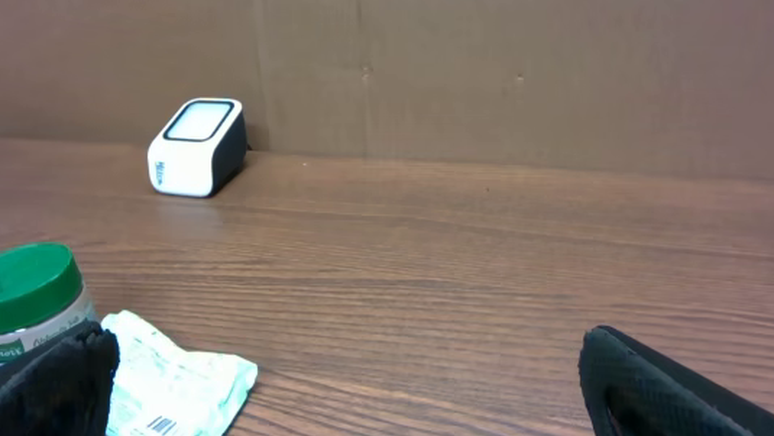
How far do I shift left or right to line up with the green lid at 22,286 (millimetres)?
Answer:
left by 187
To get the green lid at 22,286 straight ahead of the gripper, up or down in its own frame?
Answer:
down
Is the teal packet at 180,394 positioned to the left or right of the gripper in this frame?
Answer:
left
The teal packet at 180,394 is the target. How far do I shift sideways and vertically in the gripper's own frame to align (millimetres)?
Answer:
left by 114, down by 179
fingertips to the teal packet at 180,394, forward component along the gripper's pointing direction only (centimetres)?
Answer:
14.0
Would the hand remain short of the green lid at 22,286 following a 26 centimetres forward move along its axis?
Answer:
no
